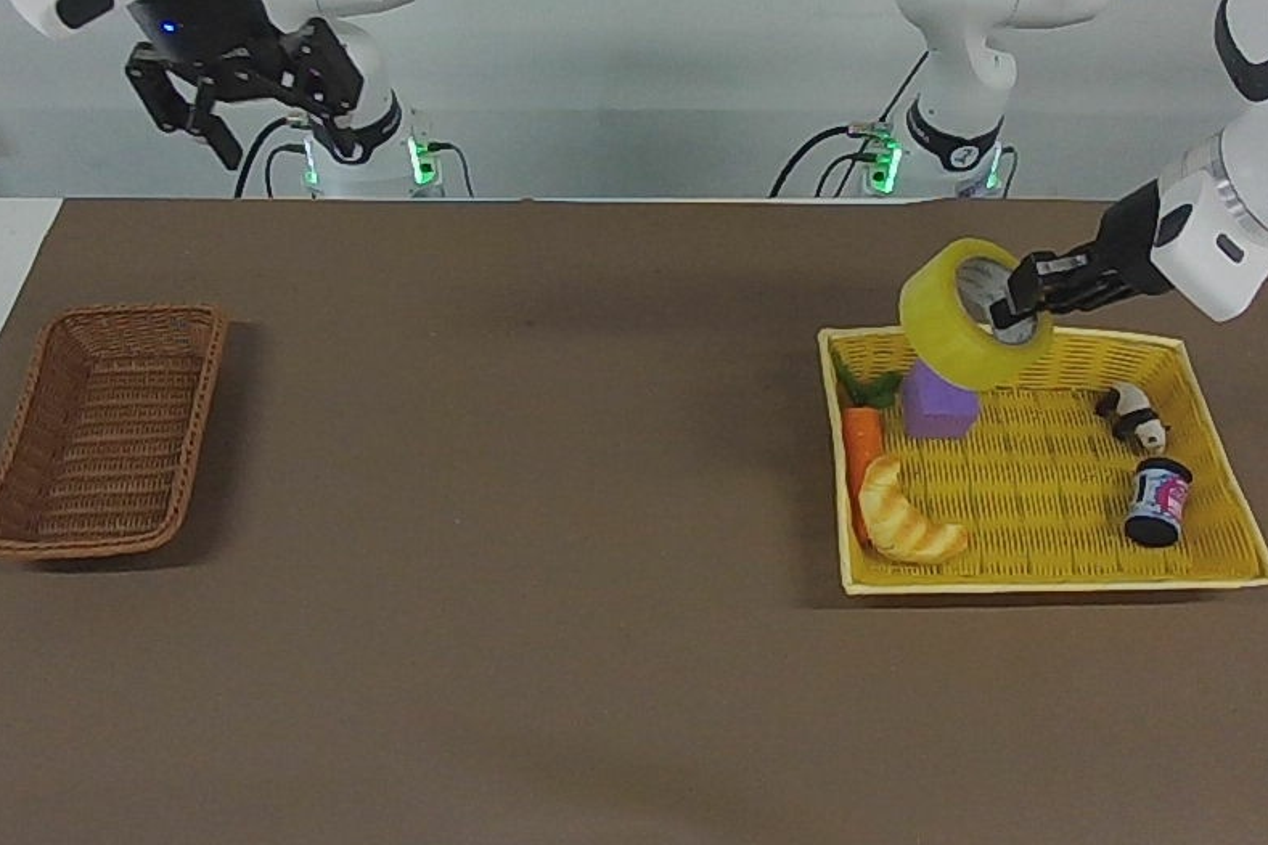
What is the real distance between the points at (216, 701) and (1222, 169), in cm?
87.9
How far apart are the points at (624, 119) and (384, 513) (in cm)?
117.3
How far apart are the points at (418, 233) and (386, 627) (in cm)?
50.9
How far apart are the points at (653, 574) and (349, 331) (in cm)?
45.2
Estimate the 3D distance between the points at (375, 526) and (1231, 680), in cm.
81.2
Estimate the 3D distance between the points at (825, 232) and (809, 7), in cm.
71.4
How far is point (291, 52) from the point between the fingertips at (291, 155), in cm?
10.1
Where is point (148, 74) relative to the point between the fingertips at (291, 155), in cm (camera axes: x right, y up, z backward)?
-7.2, 3.8, 6.9
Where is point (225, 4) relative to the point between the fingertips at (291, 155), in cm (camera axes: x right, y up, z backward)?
0.6, 6.1, 13.2
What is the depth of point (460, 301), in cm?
115.1
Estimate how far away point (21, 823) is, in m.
0.809
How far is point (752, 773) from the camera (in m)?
0.841
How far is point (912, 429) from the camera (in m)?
1.022
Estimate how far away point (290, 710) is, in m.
0.865
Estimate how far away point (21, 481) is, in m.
0.951
